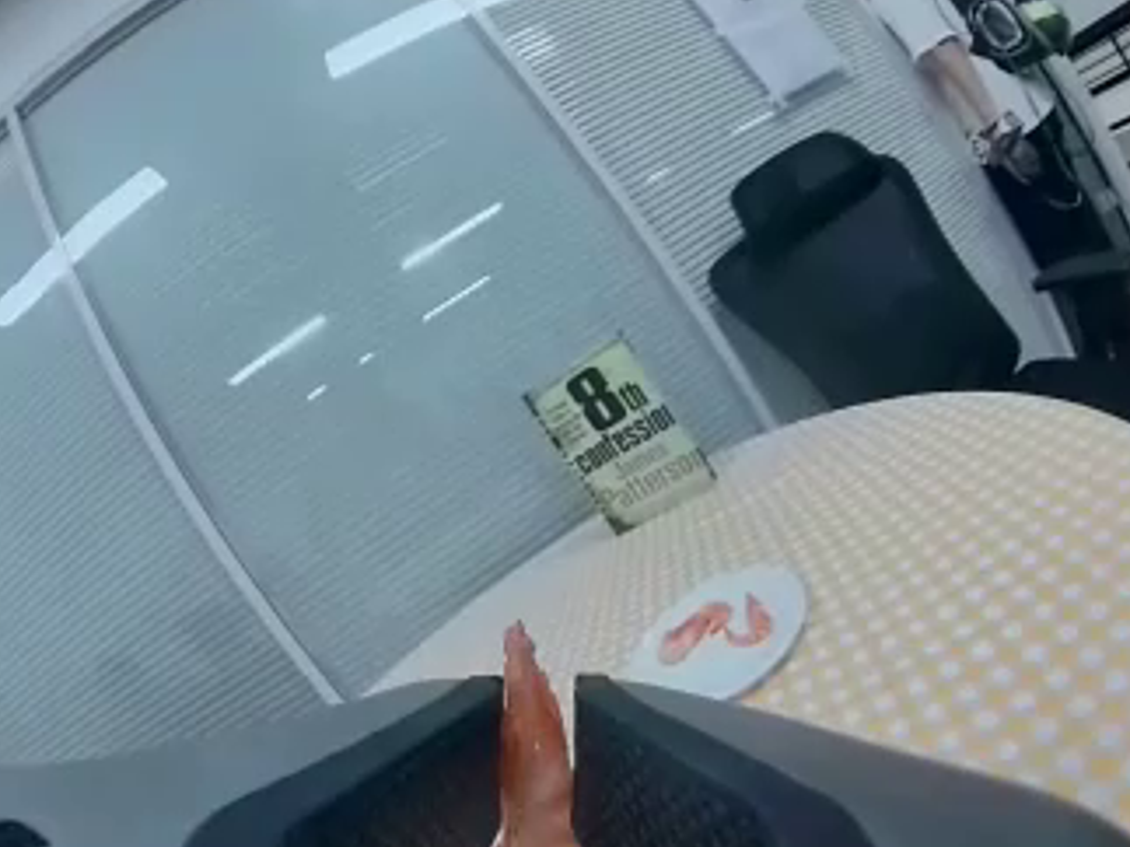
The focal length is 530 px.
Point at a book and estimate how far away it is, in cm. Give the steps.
Pixel: (610, 435)
Endpoints: (574, 470), (667, 406)
Apparent size = sqrt((667 - 574)^2 + (470 - 406)^2) = 113 px
True size: about 16.0 cm
Depth = focal length * true size / apparent size = 530 * 16.0 / 113 = 75.0 cm
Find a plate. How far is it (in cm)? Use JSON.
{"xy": [715, 638], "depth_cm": 38.4}
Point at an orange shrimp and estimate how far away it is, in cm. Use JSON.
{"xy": [526, 782], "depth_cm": 9.9}
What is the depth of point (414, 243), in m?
1.035
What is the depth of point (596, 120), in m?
1.086
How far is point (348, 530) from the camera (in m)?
1.004
